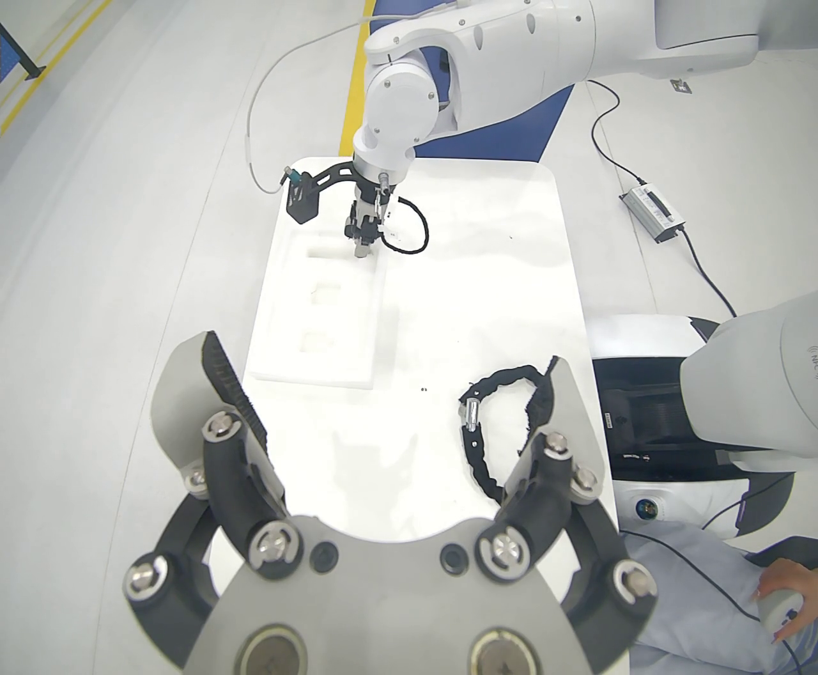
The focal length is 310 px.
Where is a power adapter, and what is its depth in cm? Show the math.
Location: (646, 202)
Edges: (640, 222), (666, 200)
Size in the image = √((666 − 640)² + (222 − 200)²) = 34 px
Actual size ≈ 15.2 cm
Depth = focal length × actual size ÷ size in the image = 310 × 15.2 ÷ 34 = 138.6 cm
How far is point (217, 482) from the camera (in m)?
0.07
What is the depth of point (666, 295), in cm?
124.5
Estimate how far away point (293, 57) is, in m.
1.81
